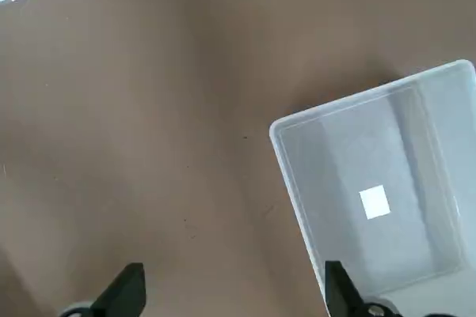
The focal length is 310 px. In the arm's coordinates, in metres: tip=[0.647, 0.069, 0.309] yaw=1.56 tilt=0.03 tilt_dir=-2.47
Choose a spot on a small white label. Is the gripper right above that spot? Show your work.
Small white label: at (374, 198)
Spot straight below the gripper: (253, 174)
Error right in the image ~ 0.180 m
Error up in the image ~ -0.038 m
Image right, in the arm's axes = (cos(yaw), sin(yaw)) = (cos(1.56), sin(1.56)) = (0.011, 1.000)
Image up, in the arm's axes = (-sin(yaw), cos(yaw)) = (-1.000, 0.011)
Move = error right * image right + error up * image up = 0.180 * (0.011, 1.000) + (-0.038) * (-1.000, 0.011) = (0.040, 0.180) m
New position = tip + move = (0.647, 0.069) + (0.040, 0.180) = (0.687, 0.249) m
Length of the move = sqrt(0.040**2 + 0.180**2) = 0.184 m
Lined up (within 0.02 m)? 0.184 >= 0.02, so no
